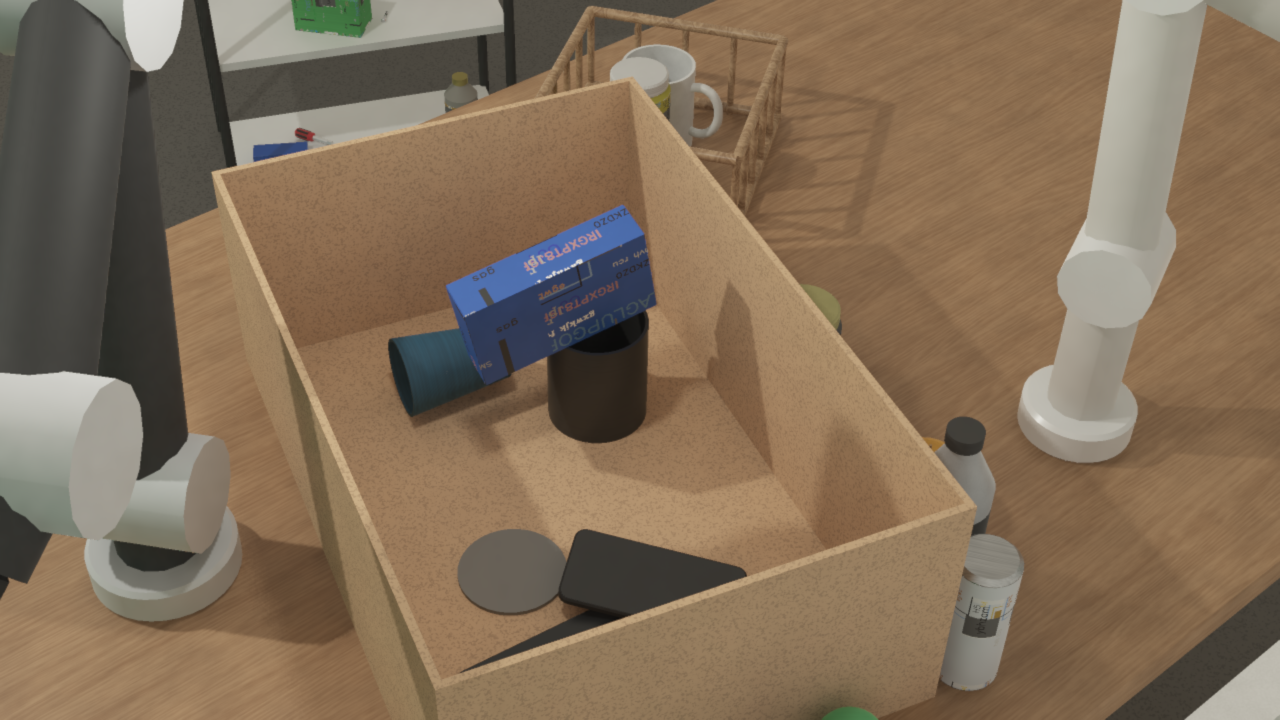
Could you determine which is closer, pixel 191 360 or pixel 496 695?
pixel 496 695

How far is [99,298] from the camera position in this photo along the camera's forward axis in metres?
1.02

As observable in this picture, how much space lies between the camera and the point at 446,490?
58.11 inches

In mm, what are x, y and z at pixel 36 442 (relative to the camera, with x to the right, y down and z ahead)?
(-334, 46, 927)

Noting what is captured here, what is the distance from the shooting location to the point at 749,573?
4.629 ft

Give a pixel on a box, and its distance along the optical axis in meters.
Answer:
[553, 294], 1.401 meters

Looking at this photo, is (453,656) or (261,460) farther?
(261,460)

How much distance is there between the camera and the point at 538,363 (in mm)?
1601

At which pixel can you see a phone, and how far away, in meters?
(634,574), 1.378 meters

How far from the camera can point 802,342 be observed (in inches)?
53.70

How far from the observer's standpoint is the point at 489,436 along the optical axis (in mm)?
1527

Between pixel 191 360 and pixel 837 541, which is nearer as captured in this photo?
pixel 837 541

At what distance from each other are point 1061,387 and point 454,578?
0.56 m

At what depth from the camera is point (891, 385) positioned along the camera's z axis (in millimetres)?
1592

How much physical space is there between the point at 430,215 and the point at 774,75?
436 mm

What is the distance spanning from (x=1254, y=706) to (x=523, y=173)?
1086mm

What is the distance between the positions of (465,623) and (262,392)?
0.33 metres

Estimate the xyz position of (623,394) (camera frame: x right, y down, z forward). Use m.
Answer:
(-0.015, 0.031, 1.491)

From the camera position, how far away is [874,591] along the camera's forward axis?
1190 millimetres
